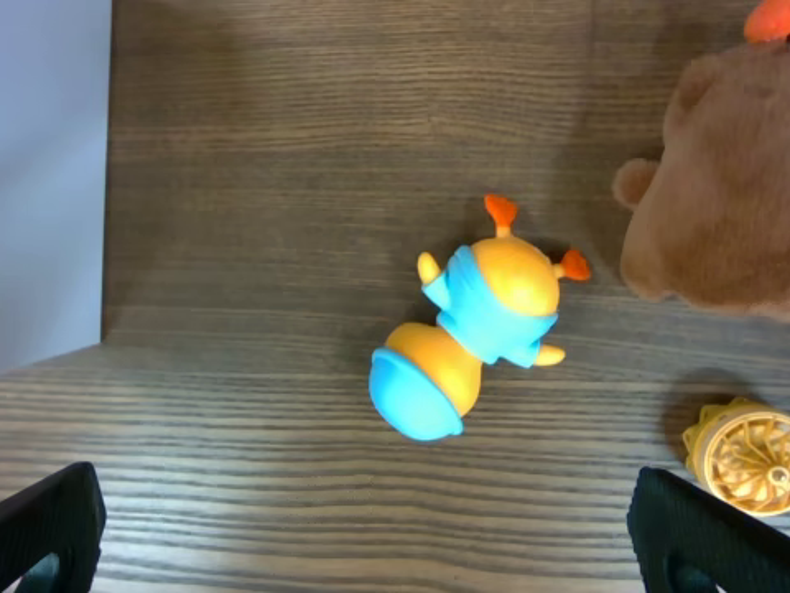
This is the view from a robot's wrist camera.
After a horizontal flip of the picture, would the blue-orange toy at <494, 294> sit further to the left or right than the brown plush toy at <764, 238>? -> right
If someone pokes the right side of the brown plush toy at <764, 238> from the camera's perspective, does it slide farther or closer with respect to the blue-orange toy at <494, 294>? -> closer
